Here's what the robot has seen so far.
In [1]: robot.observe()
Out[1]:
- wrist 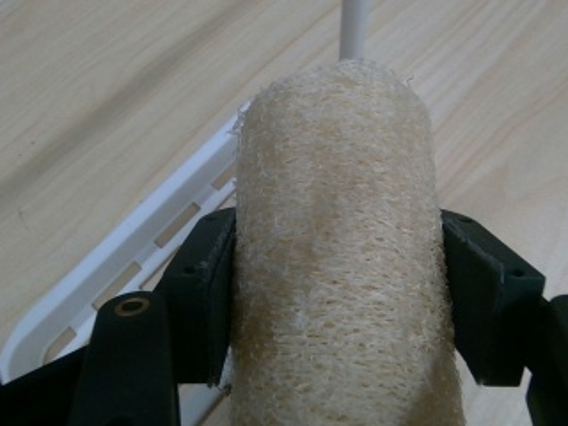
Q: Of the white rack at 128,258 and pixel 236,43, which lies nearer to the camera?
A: The white rack at 128,258.
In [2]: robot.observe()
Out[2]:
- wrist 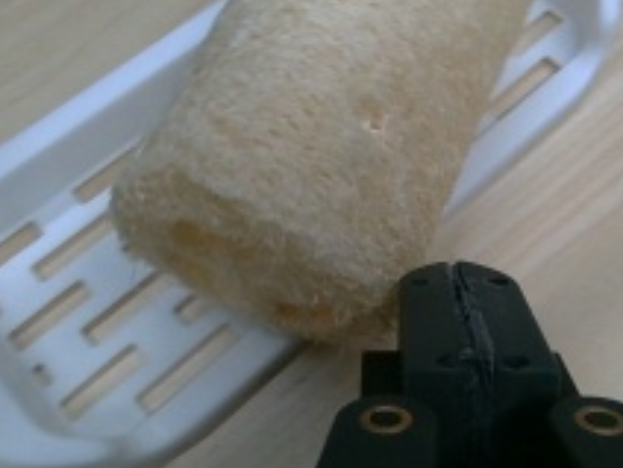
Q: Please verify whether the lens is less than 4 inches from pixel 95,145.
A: No.
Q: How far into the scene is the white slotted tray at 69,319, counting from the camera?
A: About 5.2 inches.
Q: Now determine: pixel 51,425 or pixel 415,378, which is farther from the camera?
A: Pixel 51,425.
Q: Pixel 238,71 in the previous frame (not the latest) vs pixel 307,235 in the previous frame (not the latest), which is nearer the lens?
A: Pixel 307,235 in the previous frame (not the latest).
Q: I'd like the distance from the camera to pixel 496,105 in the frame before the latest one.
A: About 6.5 inches.
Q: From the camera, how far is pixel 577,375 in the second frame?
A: About 4.7 inches.
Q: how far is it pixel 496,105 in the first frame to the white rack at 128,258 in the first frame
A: About 6.6 inches.
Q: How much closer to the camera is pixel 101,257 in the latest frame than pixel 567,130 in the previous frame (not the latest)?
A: 0.9 inches.
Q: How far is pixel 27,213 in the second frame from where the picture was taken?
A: About 5.6 inches.
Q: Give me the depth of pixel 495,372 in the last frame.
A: About 2.9 inches.
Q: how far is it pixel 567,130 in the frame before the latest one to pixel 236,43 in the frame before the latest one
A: About 6.1 inches.
